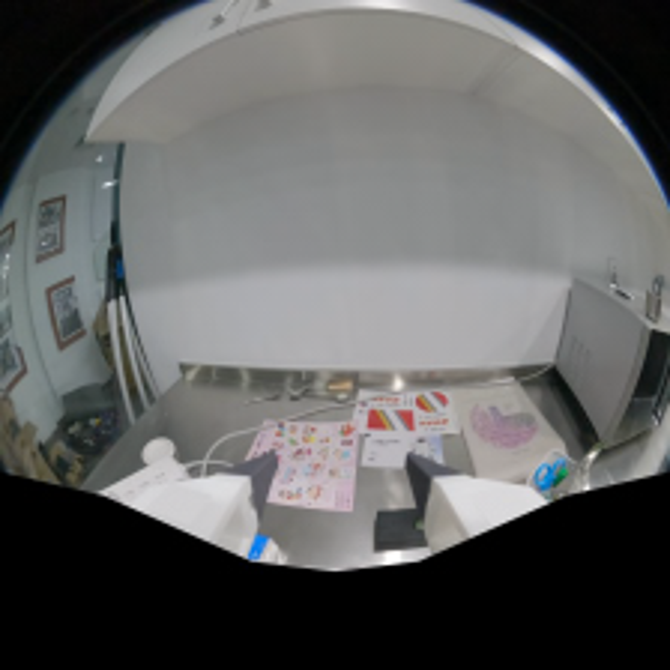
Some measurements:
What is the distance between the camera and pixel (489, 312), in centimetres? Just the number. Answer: 55.0
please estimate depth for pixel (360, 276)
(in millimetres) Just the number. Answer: 565
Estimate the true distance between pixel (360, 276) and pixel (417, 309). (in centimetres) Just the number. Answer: 15.0
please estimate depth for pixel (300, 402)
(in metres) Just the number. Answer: 0.609
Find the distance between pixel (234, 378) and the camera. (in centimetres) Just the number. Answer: 71.4
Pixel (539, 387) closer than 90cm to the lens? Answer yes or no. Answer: Yes.
